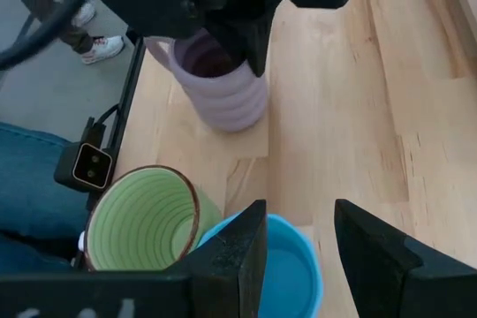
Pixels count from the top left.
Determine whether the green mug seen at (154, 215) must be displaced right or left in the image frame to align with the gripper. right
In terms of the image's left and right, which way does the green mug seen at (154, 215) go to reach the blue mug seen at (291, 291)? right
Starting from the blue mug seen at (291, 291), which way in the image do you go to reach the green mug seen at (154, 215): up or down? up
